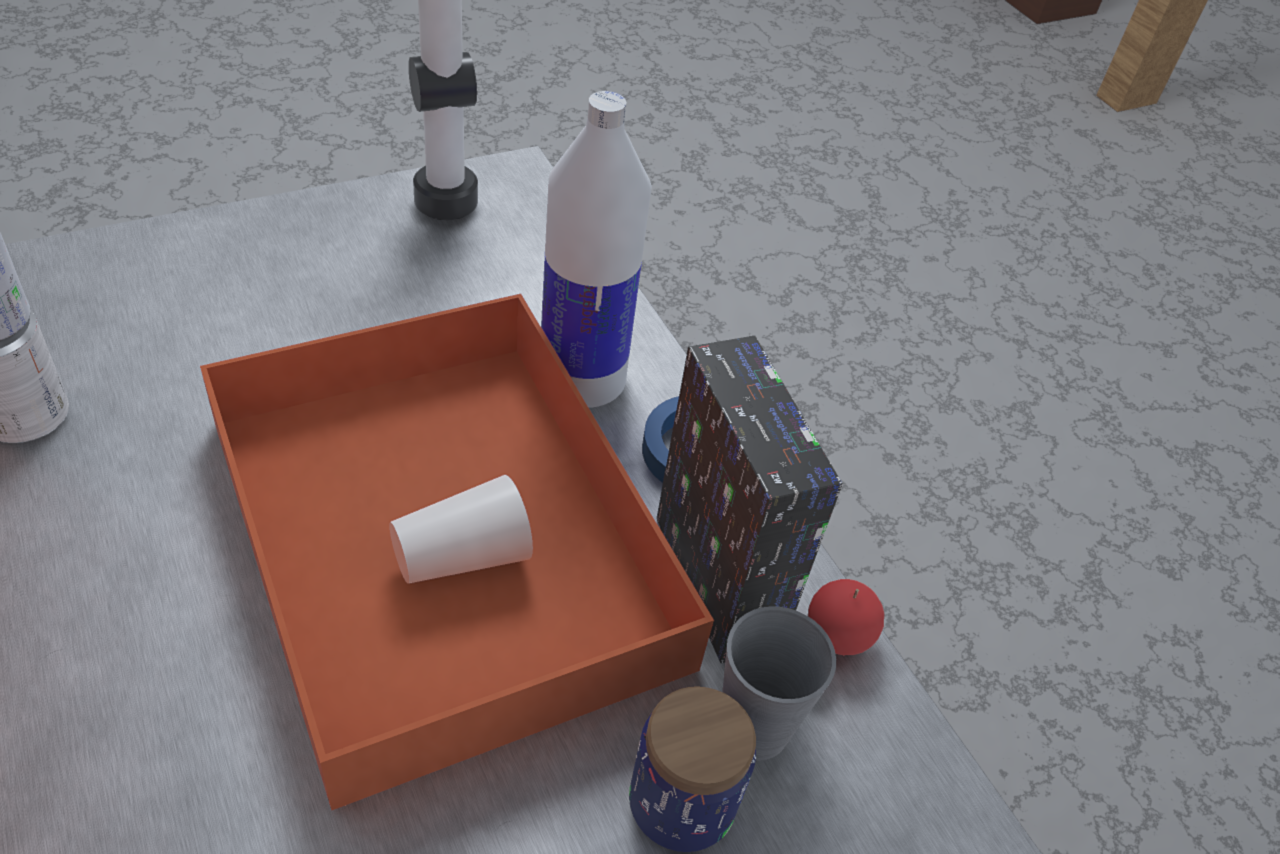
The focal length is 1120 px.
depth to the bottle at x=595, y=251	950 mm
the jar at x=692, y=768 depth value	735 mm
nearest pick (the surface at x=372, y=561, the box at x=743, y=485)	the box at x=743, y=485
